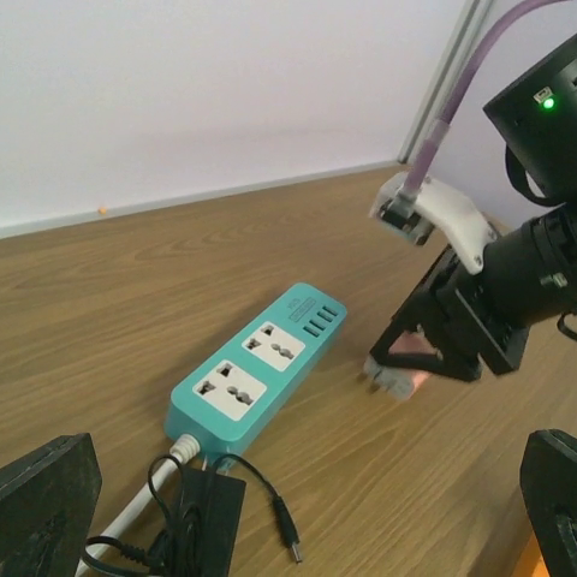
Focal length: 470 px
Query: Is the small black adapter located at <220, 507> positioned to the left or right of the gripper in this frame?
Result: left
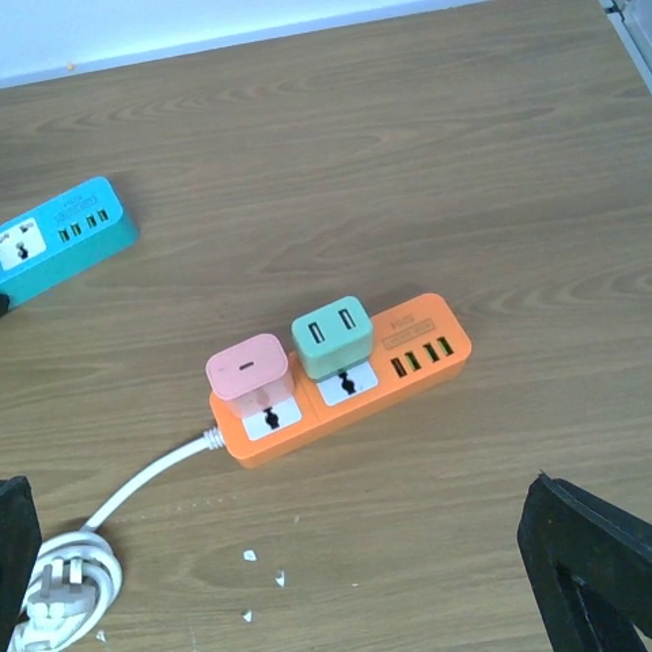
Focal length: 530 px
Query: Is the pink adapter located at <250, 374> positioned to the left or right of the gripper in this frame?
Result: left
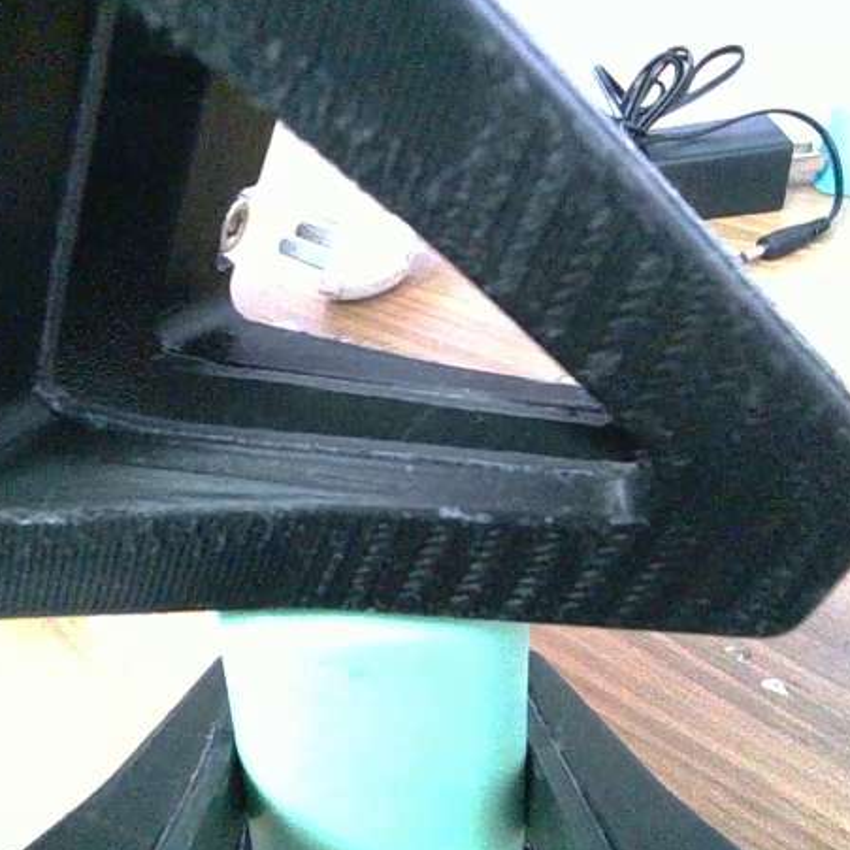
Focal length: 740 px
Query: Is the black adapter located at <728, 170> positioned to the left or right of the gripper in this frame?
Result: right
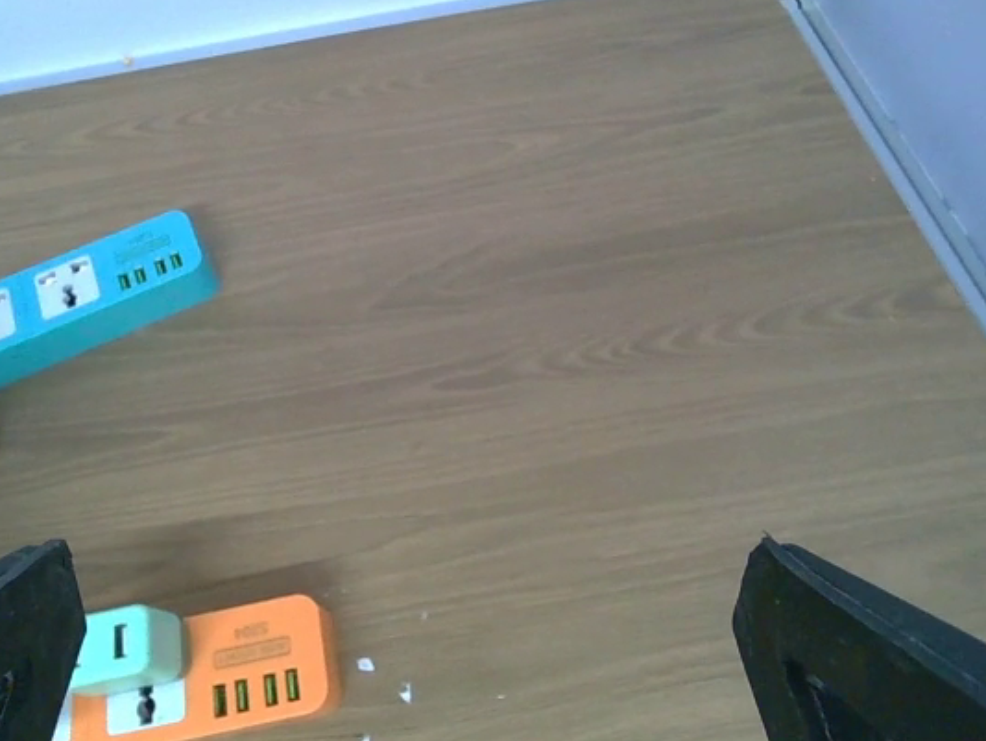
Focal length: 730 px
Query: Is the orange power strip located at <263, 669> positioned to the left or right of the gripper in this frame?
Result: left
